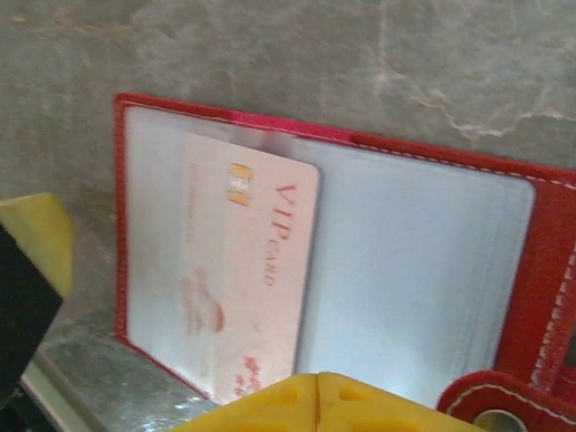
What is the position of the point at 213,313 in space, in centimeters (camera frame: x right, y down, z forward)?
(-2.6, 3.5, 15.7)

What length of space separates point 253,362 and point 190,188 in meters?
0.064

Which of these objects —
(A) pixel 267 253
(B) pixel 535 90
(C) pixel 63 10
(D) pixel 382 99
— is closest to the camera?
(B) pixel 535 90

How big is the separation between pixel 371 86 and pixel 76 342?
208 mm

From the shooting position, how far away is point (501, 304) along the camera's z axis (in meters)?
0.095

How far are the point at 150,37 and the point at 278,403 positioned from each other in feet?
0.440

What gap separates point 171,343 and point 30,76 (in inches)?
5.68

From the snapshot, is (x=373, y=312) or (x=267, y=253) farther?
(x=267, y=253)

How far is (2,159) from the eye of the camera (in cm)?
25.0

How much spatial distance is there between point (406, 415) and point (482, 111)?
0.213ft

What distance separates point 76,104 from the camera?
194 mm

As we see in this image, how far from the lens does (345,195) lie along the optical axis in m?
0.116

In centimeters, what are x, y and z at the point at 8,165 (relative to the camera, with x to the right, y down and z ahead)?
(-15.3, -2.7, 24.8)

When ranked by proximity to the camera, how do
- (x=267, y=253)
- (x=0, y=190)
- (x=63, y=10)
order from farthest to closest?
(x=0, y=190)
(x=63, y=10)
(x=267, y=253)

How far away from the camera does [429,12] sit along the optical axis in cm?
9.7

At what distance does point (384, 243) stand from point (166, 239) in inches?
3.57

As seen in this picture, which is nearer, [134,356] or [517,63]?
[517,63]

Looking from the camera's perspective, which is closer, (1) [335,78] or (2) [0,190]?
(1) [335,78]

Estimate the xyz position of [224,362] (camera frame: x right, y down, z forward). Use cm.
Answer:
(-2.3, 5.3, 15.9)

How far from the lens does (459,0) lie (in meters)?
0.093

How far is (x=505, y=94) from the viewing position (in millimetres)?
90

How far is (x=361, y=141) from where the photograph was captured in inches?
4.41

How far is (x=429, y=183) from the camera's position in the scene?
0.335ft
